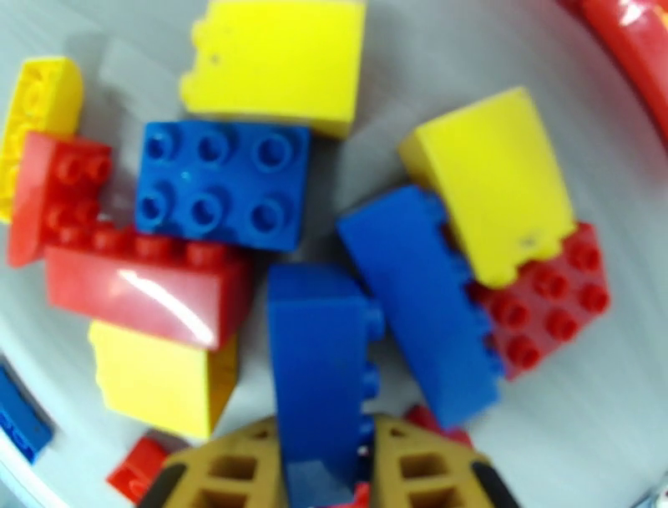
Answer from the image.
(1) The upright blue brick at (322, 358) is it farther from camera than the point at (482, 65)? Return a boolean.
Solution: false
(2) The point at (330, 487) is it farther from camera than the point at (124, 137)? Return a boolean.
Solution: false
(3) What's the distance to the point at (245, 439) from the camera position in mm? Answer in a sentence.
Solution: It's 74 mm away.
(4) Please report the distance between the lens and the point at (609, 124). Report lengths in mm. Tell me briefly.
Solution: Looks like 93 mm.
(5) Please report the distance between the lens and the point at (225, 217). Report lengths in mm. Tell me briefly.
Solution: 85 mm from the camera.
